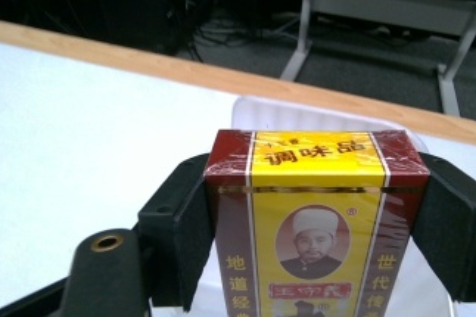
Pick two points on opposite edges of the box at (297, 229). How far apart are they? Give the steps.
Physical size ≈ 5.4 cm
Edge pixels: (217, 229), (408, 229)
Apparent size = 408 - 217 = 191 px
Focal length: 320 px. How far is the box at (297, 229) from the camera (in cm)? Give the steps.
Distance = focal length * physical size / apparent size = 320 * 5.4 / 191 = 9.0 cm
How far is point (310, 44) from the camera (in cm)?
174.1
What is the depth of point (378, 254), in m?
0.094
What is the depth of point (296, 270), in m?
0.097
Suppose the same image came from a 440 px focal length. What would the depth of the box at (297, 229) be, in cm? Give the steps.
Distance = focal length * physical size / apparent size = 440 * 5.4 / 191 = 12.4 cm
